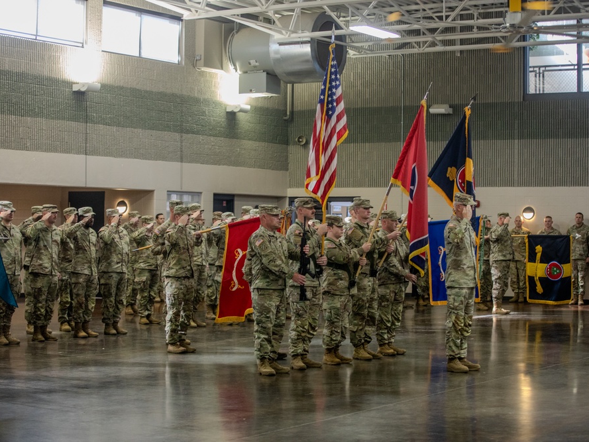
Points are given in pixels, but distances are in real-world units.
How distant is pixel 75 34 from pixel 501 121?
10.1 m

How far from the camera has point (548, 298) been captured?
18.2 m

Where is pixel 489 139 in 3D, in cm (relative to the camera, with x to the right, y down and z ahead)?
(479, -200, 2037)

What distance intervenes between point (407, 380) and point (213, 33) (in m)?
13.0

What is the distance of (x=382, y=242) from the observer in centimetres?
975

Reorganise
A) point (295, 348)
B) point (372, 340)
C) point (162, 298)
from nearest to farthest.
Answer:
point (295, 348) < point (372, 340) < point (162, 298)

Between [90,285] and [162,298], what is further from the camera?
[162,298]

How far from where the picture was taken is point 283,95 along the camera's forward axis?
2191 centimetres

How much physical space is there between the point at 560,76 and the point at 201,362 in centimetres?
1354

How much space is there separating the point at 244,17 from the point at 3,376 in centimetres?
1235

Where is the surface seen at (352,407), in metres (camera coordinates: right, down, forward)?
(0.50, 1.61, 7.15)

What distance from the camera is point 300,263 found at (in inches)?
354

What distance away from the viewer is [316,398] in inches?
297

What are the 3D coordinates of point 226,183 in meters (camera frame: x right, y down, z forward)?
(-1.66, -0.90, 20.21)

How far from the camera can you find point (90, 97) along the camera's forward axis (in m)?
17.3

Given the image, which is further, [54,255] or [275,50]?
[275,50]

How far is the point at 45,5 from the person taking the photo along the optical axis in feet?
54.4

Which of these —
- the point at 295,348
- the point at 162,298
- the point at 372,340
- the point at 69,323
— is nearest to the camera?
the point at 295,348

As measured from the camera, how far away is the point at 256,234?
883cm

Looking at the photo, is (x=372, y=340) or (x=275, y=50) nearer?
(x=372, y=340)

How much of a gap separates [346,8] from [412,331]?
8.79 metres

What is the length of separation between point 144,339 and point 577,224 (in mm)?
11366

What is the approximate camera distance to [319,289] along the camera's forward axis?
907cm
